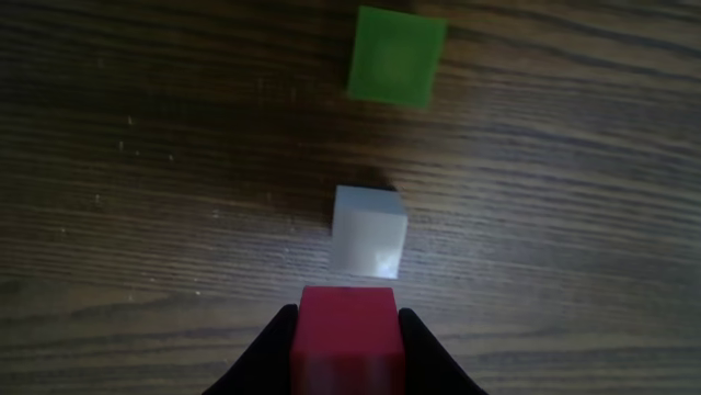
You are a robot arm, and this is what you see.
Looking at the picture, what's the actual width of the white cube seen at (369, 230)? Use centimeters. Approximately 2.6 cm.
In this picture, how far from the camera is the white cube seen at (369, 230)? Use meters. Approximately 0.124 m.
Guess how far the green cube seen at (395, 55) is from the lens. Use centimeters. Approximately 10.5 cm.
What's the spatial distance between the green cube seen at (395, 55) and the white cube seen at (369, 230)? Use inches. Approximately 2.2 in.
